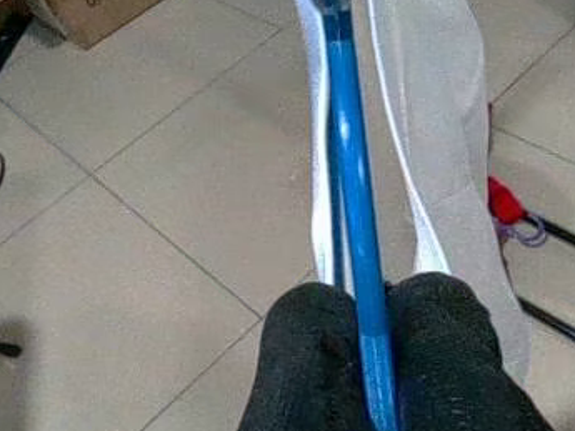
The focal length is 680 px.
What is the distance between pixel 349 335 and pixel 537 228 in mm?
964

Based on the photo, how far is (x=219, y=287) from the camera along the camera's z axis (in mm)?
1095

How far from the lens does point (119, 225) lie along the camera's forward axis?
48.78 inches

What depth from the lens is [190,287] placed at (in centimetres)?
111.0

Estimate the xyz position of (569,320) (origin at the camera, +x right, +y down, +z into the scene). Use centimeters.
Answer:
(38.9, 14.4, 89.4)

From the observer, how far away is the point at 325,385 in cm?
6.8

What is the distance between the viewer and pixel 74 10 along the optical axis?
1550 millimetres

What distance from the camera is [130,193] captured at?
1278mm

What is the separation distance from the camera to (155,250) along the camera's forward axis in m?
1.177

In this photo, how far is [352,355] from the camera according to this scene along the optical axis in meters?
0.072

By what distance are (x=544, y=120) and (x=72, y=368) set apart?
865mm

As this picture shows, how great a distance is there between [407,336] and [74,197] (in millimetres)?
1323

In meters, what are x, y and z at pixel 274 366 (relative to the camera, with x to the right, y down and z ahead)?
(-0.001, 0.017, 0.074)

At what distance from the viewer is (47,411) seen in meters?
1.036

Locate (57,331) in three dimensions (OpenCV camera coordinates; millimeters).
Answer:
(-380, 195, 1131)
